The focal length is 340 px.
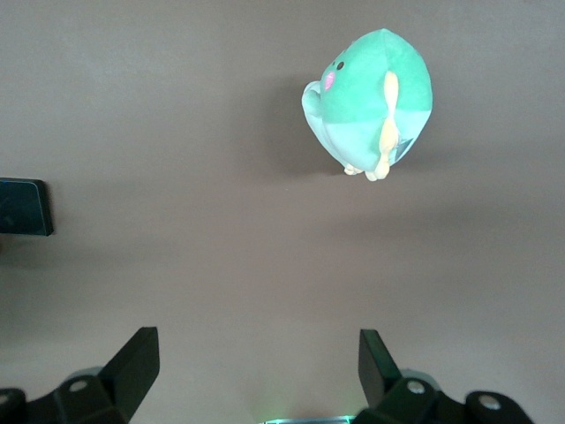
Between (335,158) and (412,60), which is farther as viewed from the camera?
(335,158)

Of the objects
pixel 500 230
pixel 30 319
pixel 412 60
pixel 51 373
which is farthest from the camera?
pixel 51 373

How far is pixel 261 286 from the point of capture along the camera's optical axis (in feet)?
1.819

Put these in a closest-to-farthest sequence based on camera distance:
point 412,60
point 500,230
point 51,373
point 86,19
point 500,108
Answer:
1. point 412,60
2. point 86,19
3. point 500,108
4. point 500,230
5. point 51,373

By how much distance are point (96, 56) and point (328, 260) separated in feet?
1.420

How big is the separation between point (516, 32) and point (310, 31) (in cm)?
26.4

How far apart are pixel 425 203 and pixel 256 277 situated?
28.4 centimetres

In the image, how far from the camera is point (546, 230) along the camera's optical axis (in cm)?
52.1

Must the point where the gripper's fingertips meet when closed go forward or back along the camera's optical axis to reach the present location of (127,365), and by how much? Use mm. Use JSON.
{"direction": "back", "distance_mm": 44}

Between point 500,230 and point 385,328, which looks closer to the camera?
point 500,230

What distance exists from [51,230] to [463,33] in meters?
0.649

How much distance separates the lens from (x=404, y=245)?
1.739ft

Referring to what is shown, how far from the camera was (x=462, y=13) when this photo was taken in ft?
1.404

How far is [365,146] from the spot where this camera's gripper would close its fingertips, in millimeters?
209

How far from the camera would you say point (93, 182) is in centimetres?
49.9

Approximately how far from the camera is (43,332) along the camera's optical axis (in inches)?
23.01

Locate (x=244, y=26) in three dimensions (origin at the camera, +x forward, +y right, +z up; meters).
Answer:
(0.433, -0.051, 0.238)

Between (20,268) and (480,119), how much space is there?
2.404 ft

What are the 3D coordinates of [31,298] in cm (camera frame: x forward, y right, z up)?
(56.2, -42.1, -14.1)

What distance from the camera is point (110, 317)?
575 millimetres

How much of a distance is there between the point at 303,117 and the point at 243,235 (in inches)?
7.74

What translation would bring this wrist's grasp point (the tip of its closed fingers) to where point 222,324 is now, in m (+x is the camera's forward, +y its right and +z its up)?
(0.415, -0.094, -0.129)

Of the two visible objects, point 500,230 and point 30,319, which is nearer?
point 500,230

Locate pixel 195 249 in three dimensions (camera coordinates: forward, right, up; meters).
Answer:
(0.533, -0.139, -0.056)

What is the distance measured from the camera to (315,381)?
618 millimetres

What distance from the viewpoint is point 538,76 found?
451mm

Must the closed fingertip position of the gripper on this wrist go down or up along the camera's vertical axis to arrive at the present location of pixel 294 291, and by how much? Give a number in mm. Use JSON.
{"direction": "down", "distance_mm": 68}
